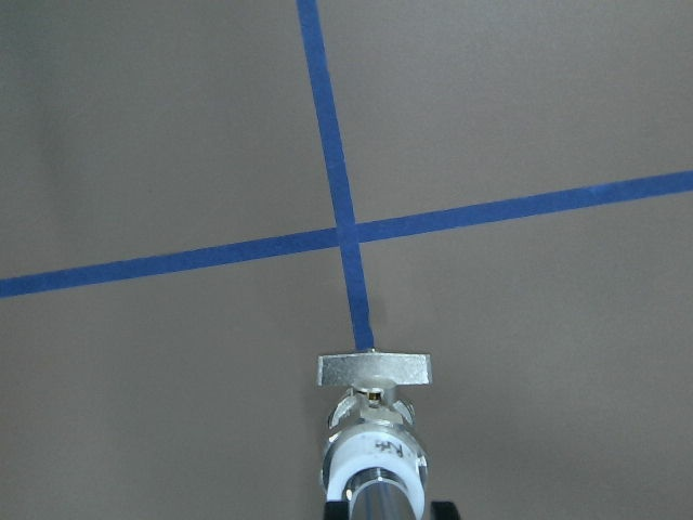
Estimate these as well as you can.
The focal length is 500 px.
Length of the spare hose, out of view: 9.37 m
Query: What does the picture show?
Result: A shiny fitting with a flat crossbar and a white ring is seen from above a plain grey surface marked with crossing blue lines.
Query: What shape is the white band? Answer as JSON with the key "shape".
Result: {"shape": "ring"}
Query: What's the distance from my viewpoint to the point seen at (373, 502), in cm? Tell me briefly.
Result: About 15.5cm from the camera.
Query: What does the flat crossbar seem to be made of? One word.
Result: Metal
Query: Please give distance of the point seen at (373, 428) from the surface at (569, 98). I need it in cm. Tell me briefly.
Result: Estimated: 18.2cm.
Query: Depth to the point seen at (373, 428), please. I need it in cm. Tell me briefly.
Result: 18.4cm from the camera.
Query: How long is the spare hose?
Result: 9.37 m
